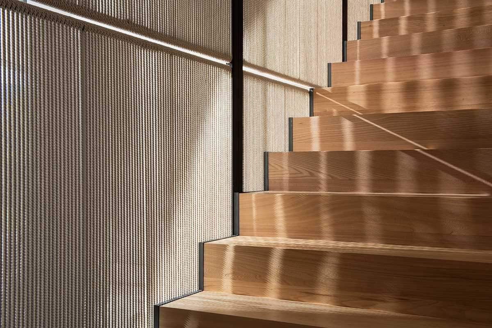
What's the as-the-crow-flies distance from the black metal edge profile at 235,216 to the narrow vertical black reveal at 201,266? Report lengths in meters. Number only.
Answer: 0.32
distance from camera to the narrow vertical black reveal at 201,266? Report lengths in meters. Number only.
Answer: 2.94
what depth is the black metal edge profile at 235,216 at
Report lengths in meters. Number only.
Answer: 3.19
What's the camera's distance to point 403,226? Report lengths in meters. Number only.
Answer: 2.86
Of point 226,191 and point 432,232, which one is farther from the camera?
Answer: point 226,191
